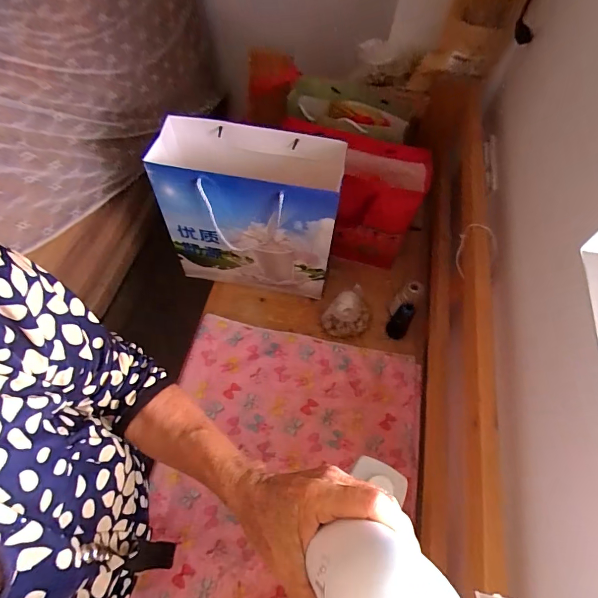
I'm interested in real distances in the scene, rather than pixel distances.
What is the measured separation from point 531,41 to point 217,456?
3.169 ft

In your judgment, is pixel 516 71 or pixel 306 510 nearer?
pixel 306 510

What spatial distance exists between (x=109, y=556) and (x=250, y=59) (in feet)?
3.60

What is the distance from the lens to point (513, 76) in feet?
2.92

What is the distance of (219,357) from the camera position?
2.715ft

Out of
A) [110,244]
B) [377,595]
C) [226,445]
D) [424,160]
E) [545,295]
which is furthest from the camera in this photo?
[545,295]

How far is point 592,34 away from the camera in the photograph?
76.0 centimetres

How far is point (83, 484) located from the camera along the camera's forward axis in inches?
11.05

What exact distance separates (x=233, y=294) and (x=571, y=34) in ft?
2.84

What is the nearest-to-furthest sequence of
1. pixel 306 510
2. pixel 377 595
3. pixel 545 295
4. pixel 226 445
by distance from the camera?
pixel 377 595 → pixel 306 510 → pixel 226 445 → pixel 545 295

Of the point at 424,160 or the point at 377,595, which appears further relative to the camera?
the point at 424,160

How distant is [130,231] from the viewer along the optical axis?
97.1cm

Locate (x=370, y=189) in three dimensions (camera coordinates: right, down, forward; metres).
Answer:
(0.142, -0.219, 0.776)

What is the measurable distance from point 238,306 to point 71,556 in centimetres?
65.8

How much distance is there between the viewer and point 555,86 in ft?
2.97

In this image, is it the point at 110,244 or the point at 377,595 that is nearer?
the point at 377,595

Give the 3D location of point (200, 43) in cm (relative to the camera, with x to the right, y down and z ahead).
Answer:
(-26.9, -69.7, 106.2)

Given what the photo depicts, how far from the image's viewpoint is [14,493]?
0.743 feet

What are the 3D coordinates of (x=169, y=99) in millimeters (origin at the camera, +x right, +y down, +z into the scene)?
(-338, -522, 1018)

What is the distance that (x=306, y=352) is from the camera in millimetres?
843

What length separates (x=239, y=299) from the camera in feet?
2.94

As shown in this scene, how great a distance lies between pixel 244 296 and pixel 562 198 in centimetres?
94.4

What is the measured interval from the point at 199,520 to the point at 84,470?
1.539 ft
